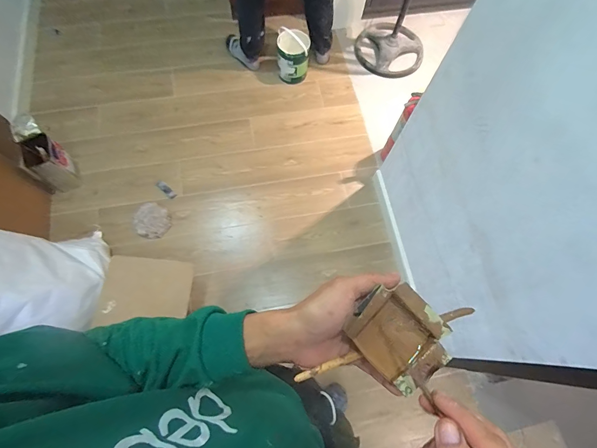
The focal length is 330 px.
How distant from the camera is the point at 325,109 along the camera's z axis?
1.856 m

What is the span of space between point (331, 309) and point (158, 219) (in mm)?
1474

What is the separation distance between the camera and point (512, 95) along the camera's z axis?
0.765 meters

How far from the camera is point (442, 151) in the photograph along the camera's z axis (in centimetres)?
109.7

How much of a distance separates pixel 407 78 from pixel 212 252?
1.536 metres

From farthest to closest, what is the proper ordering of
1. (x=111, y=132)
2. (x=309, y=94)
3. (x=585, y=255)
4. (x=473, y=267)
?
1. (x=309, y=94)
2. (x=111, y=132)
3. (x=473, y=267)
4. (x=585, y=255)

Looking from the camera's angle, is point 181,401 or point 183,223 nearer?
point 181,401

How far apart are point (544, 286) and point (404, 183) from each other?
0.759 metres

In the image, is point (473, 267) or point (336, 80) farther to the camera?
point (336, 80)

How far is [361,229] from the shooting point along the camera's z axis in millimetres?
1644

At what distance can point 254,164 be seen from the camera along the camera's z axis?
172.7 cm

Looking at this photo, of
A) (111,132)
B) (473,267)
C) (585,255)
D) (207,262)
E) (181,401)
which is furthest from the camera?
(111,132)

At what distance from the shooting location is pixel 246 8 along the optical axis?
5.318 ft

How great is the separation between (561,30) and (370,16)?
1680 mm

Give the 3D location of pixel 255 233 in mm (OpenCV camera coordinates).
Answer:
(-215, 49, 1625)

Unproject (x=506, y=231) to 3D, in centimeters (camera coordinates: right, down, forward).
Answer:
(52.8, 1.8, 82.9)

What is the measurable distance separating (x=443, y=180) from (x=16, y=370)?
116.0cm

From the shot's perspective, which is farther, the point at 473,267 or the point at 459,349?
the point at 459,349

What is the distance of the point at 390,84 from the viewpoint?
6.466 feet

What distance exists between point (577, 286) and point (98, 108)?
2110 mm

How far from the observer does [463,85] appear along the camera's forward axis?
93.0 cm

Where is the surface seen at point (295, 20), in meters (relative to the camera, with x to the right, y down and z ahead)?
(-0.021, -1.287, 2.068)

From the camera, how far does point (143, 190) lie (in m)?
1.724
